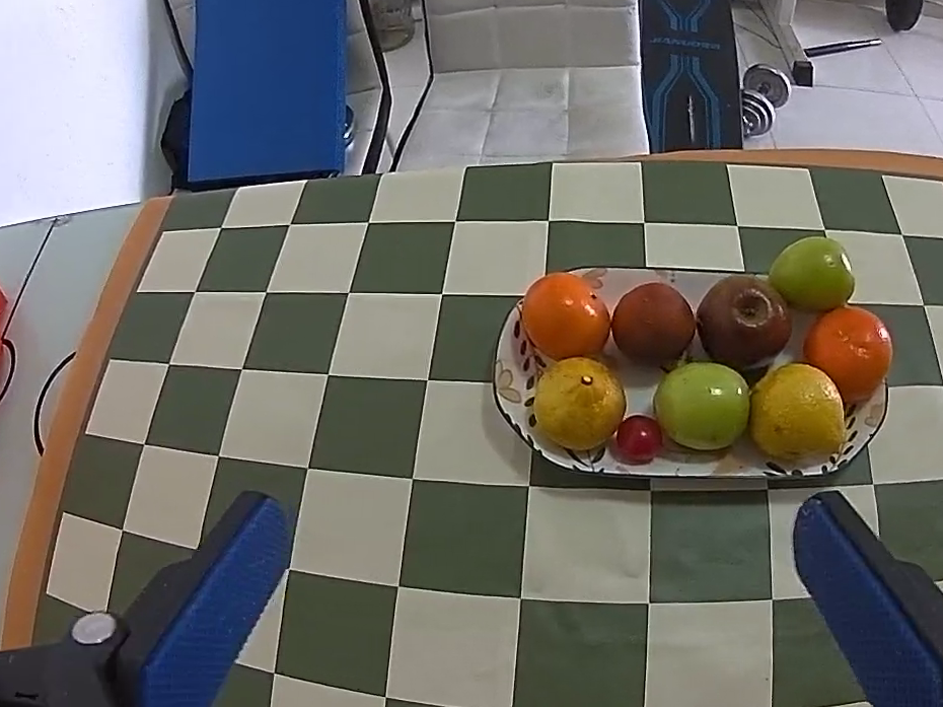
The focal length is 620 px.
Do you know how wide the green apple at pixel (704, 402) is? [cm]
5.9 cm
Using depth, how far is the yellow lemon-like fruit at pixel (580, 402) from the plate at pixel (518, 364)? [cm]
7.6 cm
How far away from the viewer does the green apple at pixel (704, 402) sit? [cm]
36.3 cm
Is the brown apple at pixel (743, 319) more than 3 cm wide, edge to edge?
yes
